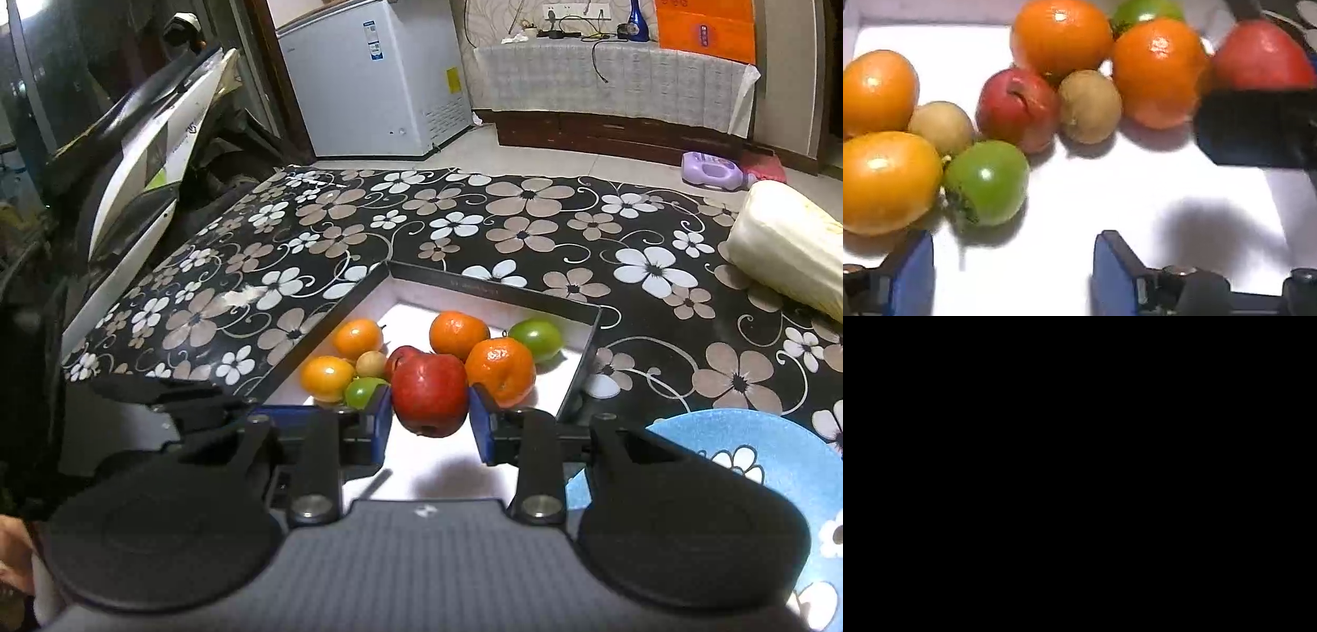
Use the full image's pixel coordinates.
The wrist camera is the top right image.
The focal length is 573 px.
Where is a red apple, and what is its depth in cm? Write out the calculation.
Position in the image: (1018, 111)
Opposite edges: (980, 92), (1057, 123)
Size in pixels = sqrt((1057 - 980)^2 + (123 - 92)^2) = 83 px
Real size: about 2.9 cm
Depth = focal length * real size / size in pixels = 573 * 2.9 / 83 = 20.0 cm
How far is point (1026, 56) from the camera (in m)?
0.216
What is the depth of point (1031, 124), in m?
0.195
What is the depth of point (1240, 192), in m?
0.211
